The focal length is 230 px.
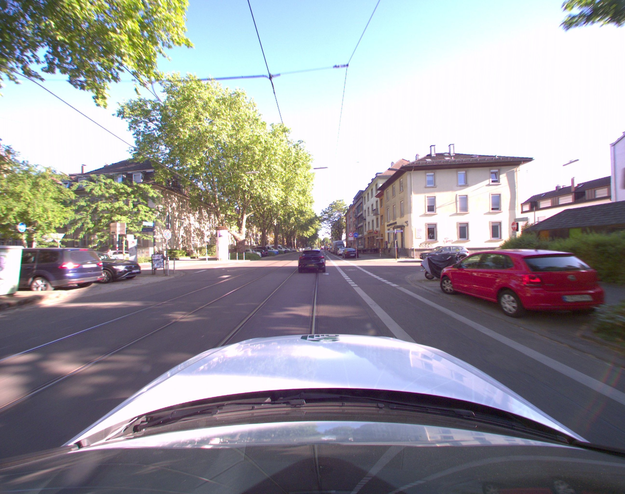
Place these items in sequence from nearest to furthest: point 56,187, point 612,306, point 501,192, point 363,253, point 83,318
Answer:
point 612,306
point 83,318
point 56,187
point 501,192
point 363,253

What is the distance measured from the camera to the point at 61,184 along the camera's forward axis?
57.5 feet

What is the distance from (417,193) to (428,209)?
85.4 inches

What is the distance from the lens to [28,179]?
15.0 metres

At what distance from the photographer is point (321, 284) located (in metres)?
9.72

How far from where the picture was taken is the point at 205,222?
46.3 meters

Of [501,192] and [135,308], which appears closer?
[135,308]

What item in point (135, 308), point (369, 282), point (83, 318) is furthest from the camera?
point (369, 282)

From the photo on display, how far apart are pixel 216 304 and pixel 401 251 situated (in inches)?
926

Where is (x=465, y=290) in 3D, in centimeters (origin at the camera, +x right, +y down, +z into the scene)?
(423, 126, 664)

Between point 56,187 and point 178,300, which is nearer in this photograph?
point 178,300

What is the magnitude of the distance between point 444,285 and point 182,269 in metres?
17.9

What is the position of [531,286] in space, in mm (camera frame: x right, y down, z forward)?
(4392, 829, 4777)

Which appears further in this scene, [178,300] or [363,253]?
[363,253]

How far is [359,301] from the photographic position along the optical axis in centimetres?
657

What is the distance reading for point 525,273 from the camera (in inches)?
192

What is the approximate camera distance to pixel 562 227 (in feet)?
33.6

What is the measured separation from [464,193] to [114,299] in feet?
96.6

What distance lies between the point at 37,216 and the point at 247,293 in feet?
55.6

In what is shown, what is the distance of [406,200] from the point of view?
26.2m

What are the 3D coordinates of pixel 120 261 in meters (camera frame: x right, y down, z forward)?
(-10.44, 0.81, 12.45)

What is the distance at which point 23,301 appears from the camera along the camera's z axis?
699 cm

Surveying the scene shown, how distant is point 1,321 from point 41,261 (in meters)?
3.77
